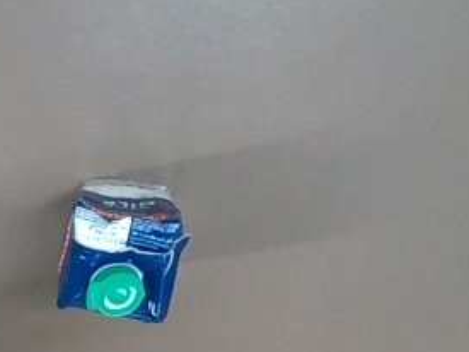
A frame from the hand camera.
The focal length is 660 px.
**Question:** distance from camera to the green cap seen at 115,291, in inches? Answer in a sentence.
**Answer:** The green cap seen at 115,291 has a depth from the camera of 15.4 inches.

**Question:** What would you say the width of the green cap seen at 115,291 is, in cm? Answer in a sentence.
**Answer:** Width-wise, the green cap seen at 115,291 comes in at 3.4 centimeters.

